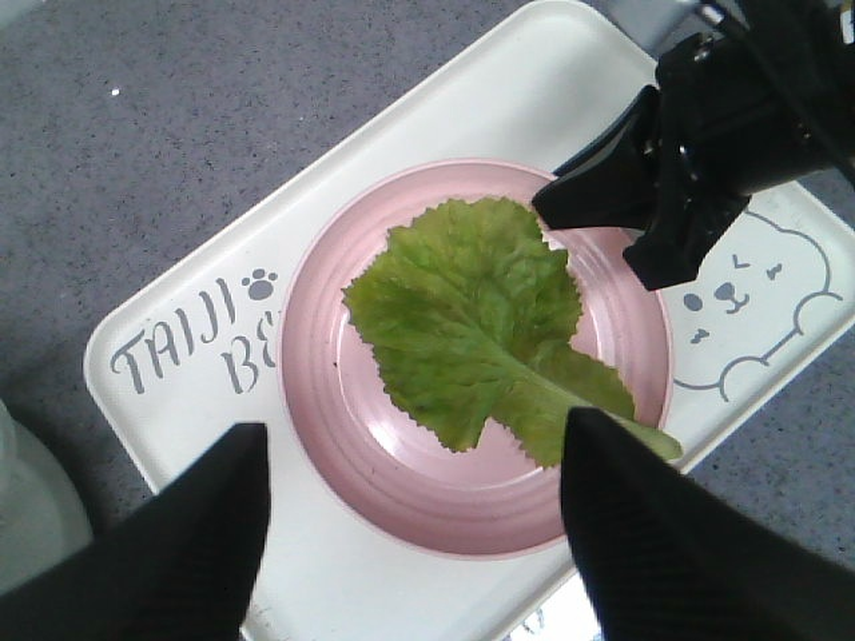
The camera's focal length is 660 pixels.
The sideways and vertical offset from the gripper's axis to the pink plate near (482, 501) is 3.9cm to the right and 15.4cm down.
The arm's lateral step to align the jaws with the tray near (179, 366) is 13.0cm to the left.
The tray near (179, 366) lies at roughly 38.1cm from the camera.
